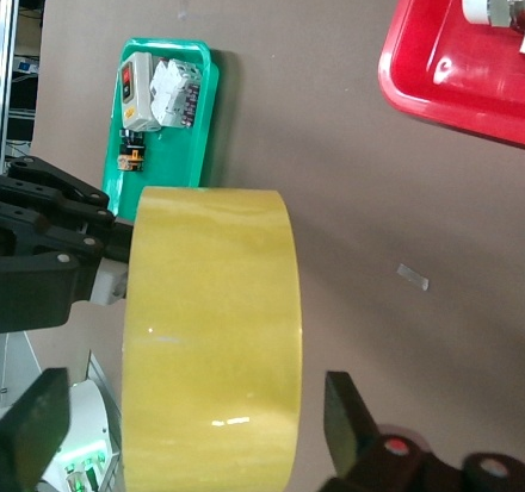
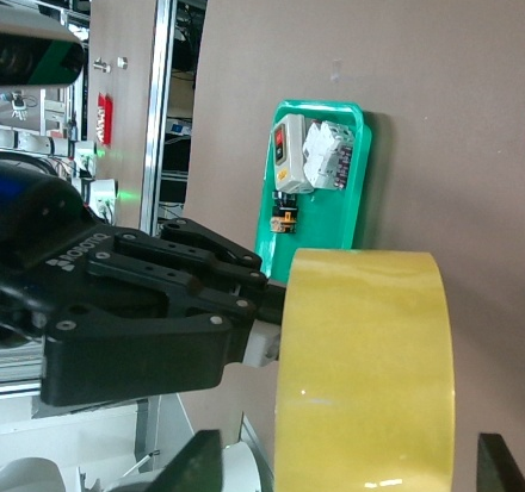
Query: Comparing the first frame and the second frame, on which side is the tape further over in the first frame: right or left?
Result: left
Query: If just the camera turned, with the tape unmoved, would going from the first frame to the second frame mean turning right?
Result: no
